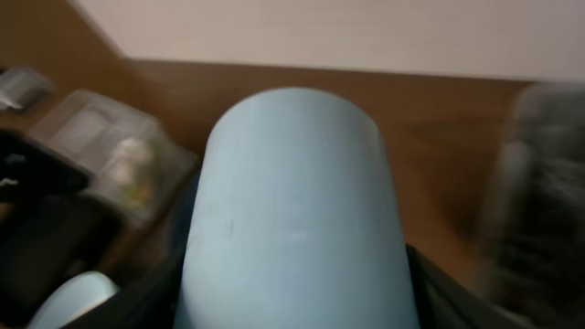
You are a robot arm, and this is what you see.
How far back from the lens is the surface at x=326, y=157 in cm? Tell me briefly.

The camera depth at the surface at x=326, y=157 is 8.1cm.

The surface at x=325, y=270 — depth in cm? Answer in a sentence.

The camera sees the surface at x=325, y=270 at a depth of 6.5cm.

Given the surface at x=467, y=158 and the surface at x=352, y=163, return the one closer to the camera. Answer in a sentence.

The surface at x=467, y=158 and the surface at x=352, y=163 differ in depth, and the closer of them is the surface at x=352, y=163.

depth of the surface at x=64, y=276 relative to the surface at x=356, y=262, how much more
I need it in cm. Answer in a sentence.

From the viewpoint, the surface at x=64, y=276 is farther than the surface at x=356, y=262 by approximately 35.0cm.

What's the distance from my viewpoint to the surface at x=514, y=189 in cm? Tell me briefly.

The camera depth at the surface at x=514, y=189 is 27.9cm.

Kindly provide the distance between the surface at x=467, y=158 and the surface at x=326, y=157. I need it in cm. Answer in a sentence.

A string stretched from the surface at x=467, y=158 to the surface at x=326, y=157 would measure 30.6cm.

